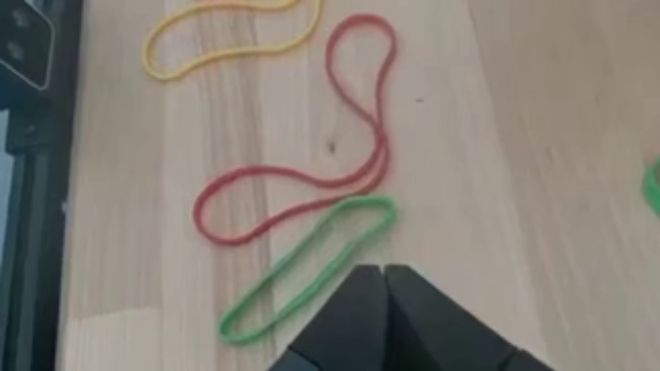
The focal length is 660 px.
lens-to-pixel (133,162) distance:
0.292m
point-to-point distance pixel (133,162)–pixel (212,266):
0.066m
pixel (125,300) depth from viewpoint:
0.265m
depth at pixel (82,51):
0.328m
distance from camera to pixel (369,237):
0.249m
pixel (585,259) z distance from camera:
0.227m
